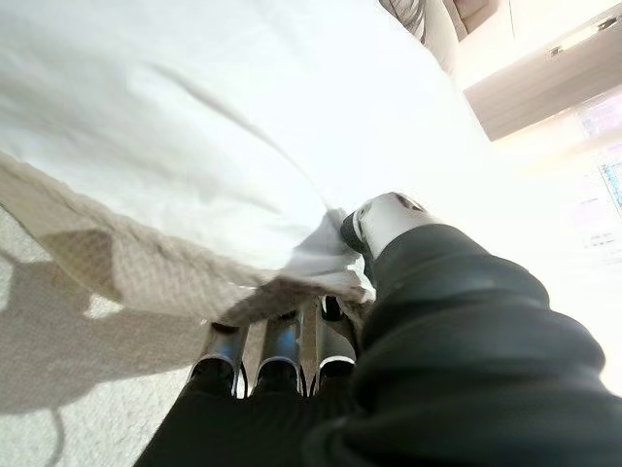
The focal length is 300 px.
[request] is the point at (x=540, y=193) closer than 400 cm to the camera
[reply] yes
